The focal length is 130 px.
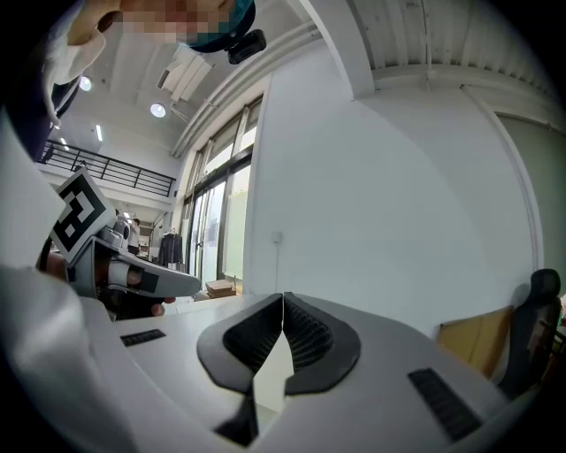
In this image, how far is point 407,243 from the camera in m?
0.560

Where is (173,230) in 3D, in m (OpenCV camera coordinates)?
(-2.760, 0.100, 2.839)

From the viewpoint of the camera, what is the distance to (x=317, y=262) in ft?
2.735

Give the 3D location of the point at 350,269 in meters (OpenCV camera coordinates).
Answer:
(0.394, 0.250, 0.710)

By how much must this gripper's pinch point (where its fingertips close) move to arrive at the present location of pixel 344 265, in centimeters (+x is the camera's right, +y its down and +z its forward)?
(37.2, 18.0, 62.9)

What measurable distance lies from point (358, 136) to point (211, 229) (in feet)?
8.371

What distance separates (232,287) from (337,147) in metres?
1.473

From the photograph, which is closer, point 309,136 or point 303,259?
point 303,259

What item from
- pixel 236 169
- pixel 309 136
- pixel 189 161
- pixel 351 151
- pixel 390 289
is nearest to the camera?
pixel 390 289

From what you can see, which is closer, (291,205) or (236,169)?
(291,205)

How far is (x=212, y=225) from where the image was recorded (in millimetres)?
2365

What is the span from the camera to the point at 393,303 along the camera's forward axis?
0.535 meters

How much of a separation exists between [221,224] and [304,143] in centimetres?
172.4

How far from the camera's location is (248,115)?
8.729ft

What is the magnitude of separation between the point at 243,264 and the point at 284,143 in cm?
122.8

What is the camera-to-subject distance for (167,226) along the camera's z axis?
3.740 meters

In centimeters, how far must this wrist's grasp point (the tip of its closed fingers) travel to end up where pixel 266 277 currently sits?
101.2

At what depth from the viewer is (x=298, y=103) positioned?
3.954 ft

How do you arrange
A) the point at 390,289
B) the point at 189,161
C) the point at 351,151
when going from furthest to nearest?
the point at 189,161
the point at 351,151
the point at 390,289

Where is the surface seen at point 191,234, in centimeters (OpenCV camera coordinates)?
(-229.9, 18.9, 298.6)

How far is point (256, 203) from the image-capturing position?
1.268 m

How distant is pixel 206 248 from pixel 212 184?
1405mm

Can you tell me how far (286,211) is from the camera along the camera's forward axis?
1049 mm

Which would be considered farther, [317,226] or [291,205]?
[291,205]

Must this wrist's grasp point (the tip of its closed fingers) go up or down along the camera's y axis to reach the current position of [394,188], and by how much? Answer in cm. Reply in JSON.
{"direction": "up", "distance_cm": 27.4}

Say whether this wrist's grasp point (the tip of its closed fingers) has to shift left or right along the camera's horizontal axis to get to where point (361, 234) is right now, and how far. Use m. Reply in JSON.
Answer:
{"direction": "right", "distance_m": 0.464}

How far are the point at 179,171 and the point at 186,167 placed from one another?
0.593 m
